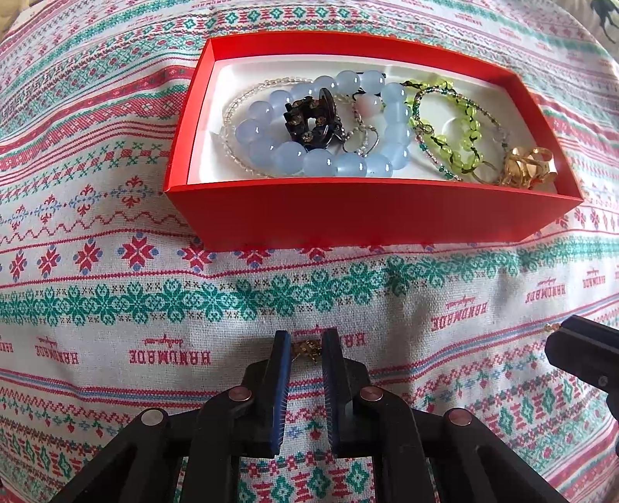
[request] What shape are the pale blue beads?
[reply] Round, like small balls
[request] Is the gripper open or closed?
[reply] The gripper is slightly open, with a narrow gap between its two fingers.
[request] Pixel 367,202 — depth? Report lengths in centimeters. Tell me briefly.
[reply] Pixel 367,202 has a depth from the camera of 10 cm.
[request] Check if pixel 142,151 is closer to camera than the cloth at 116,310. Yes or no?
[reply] No
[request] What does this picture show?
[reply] A black robot gripper reaches over a patterned cloth toward a red box with a white inside that holds beaded jewelry and a dark hair clip.
